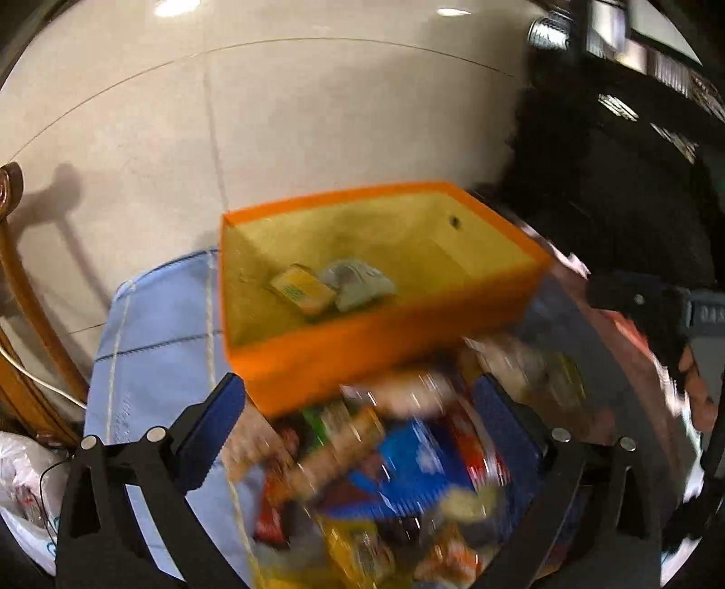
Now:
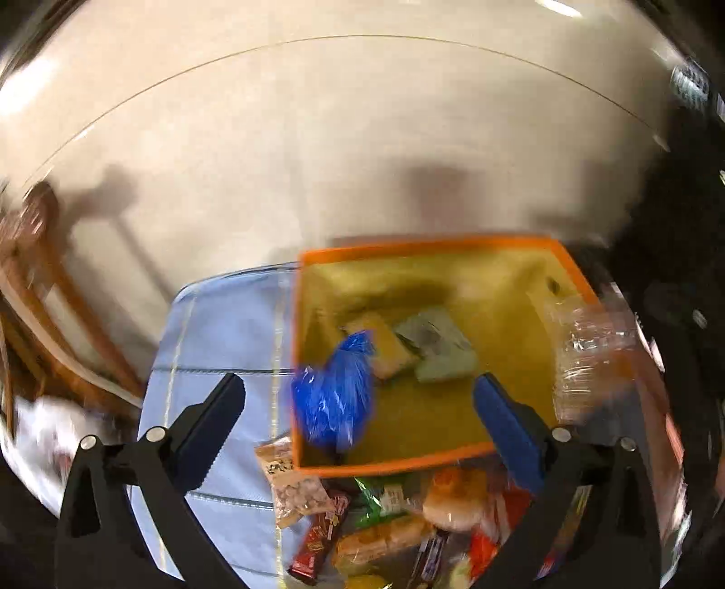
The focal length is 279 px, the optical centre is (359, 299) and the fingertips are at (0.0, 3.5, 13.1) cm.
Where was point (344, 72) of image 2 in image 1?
[257, 70]
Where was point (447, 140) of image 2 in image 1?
[342, 116]
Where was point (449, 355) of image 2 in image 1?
[365, 283]
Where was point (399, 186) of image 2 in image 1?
[304, 160]
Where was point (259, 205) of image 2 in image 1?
[187, 190]
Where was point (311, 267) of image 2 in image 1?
[232, 228]
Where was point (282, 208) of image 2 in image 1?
[206, 191]
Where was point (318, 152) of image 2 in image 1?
[235, 138]
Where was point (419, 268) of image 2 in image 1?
[329, 219]
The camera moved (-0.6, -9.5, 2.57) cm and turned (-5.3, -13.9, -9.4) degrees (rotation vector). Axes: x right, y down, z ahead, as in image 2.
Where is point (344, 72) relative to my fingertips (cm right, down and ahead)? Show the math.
Match in image 1: (257, 70)
Lens distortion: too large to triangulate
Depth ≈ 19.6 cm
Right of the camera ≈ -1.4 cm
Down from the camera ≈ -21.3 cm
From the fingertips = (right, down, depth) - fingertips = (-1.4, -21.3, 19.6) - (0.0, 3.5, 13.1) = (-1.4, -24.8, 6.5) cm
Between the fingers? no
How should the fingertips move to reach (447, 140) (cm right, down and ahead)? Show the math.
Match in image 1: (342, 116)
Lens distortion: too large to triangulate
Depth ≈ 25.5 cm
Right of the camera ≈ 9.5 cm
Down from the camera ≈ -17.2 cm
From the fingertips = (right, down, depth) - fingertips = (9.5, -17.2, 25.5) - (0.0, 3.5, 13.1) = (9.5, -20.7, 12.4) cm
Between the fingers? no
